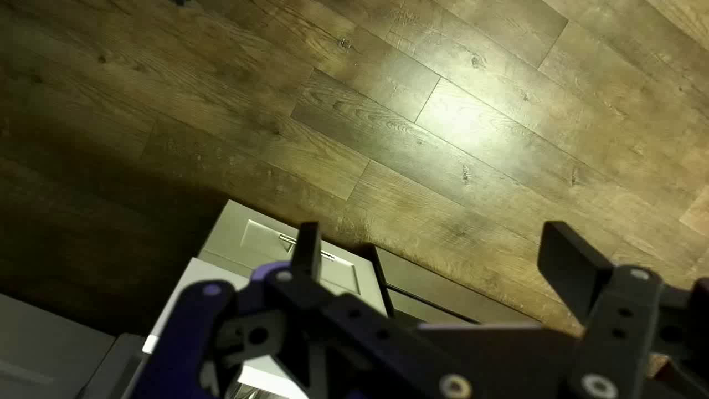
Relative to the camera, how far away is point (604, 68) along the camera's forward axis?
1217mm

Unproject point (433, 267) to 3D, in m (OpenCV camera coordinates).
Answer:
(0.269, 0.232, 1.407)

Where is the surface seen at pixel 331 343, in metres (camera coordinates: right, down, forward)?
(-0.005, 0.031, 0.089)

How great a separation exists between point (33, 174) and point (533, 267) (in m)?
1.601

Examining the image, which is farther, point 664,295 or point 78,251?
point 78,251

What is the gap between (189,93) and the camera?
1.115 metres

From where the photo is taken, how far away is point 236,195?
1.234 m

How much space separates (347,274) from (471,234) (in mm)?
500

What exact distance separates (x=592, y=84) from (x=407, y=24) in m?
0.603

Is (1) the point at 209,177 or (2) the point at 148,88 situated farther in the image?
(1) the point at 209,177

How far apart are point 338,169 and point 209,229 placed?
445 mm

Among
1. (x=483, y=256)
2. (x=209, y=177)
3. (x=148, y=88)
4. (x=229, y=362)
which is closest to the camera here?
(x=229, y=362)

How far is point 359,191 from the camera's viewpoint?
1.277 metres

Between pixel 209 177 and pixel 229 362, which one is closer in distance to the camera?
pixel 229 362

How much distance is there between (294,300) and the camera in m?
0.104

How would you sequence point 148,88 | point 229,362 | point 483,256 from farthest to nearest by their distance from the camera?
point 483,256 > point 148,88 > point 229,362

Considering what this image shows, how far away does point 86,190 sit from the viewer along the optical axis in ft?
3.860

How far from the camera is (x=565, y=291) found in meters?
0.143

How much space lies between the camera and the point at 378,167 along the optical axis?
1255 mm

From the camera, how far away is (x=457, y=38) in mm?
1145

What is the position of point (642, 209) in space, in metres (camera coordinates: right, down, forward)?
(0.991, 0.028, 1.404)

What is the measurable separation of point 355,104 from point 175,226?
66.3 centimetres

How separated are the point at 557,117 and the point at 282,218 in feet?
2.980
